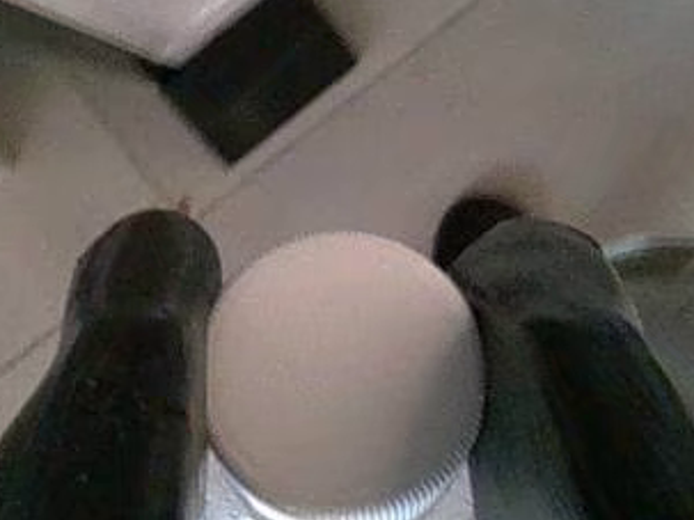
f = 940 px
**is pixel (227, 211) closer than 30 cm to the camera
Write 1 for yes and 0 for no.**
0

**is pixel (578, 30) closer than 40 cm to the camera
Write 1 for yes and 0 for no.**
0

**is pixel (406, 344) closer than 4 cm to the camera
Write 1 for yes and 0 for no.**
0

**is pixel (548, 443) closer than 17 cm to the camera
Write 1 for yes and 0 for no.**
1

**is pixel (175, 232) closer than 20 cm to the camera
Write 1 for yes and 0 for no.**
1

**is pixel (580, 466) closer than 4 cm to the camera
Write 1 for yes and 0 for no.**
0

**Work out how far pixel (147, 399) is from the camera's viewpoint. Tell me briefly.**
6.8 cm or so.

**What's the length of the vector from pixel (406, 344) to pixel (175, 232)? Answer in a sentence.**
I'd say 2.5 cm.

